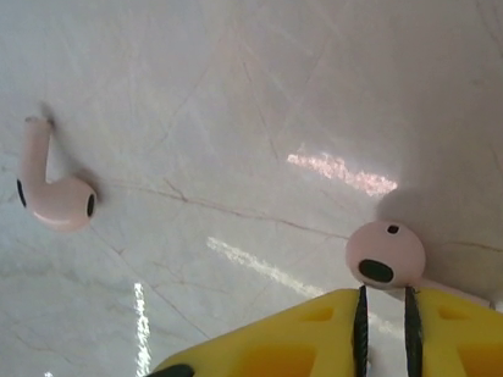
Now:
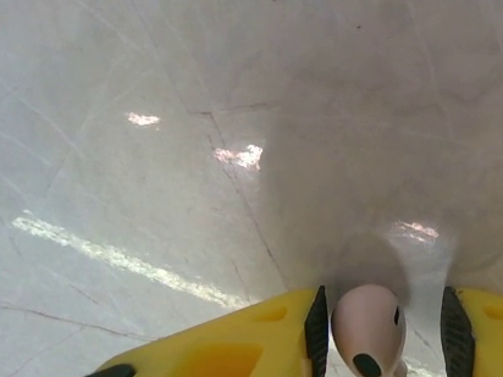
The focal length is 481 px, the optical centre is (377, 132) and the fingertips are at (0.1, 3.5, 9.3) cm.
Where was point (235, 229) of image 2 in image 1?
[496, 105]
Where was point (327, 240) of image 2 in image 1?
out of view
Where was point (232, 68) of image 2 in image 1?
out of view
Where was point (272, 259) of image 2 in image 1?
out of view
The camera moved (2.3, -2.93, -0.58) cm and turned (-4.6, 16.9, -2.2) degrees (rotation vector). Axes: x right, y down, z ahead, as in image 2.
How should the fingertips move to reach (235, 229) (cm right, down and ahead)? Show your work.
In image 1: (496, 105)
Lens distortion: small
With the camera's turn undone = (496, 105) rotated by (4.6, -16.9, 2.2) degrees = (354, 69)
Shift in y = 69 - 229 = -160 px
Pixels from centre = 69 - 132 = -63 px
Depth = (focal length * move down - pixels from centre * move ahead) / shift = (481 * (-2.93) - (-63) * (-0.58)) / (-160) = (-1409.33 - 36.54) / (-160) = -1445.87 / (-160) = 9.0 cm
Right of the camera = (x - centre x) * depth / focal length = (235 - 377) * 9.0 / 481 = -2.7 cm
Down from the camera = (y - centre y) * depth / focal length = (229 - 132) * 9.0 / 481 = 1.8 cm
From the fingertips = (right, down, depth) - fingertips = (-2.7, 1.8, 9.0) - (0.1, 3.5, 9.3) = (-2.8, -1.7, -0.3) cm
Would the fingertips close on that exact spot? maybe
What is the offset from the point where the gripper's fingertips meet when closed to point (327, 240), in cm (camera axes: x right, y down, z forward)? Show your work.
In image 1: out of view, so can't triangulate
Depth ≈ 8.9 cm
Right of the camera = (x - centre x) * depth / focal length = (327 - 377) * 8.9 / 481 = -0.9 cm
Down from the camera = (y - centre y) * depth / focal length = (240 - 132) * 8.9 / 481 = 2.0 cm
From the fingertips = (right, down, depth) - fingertips = (-0.9, 2.0, 8.9) - (0.1, 3.5, 9.3) = (-1.0, -1.5, -0.4) cm
Would the fingertips close on that exact spot? maybe
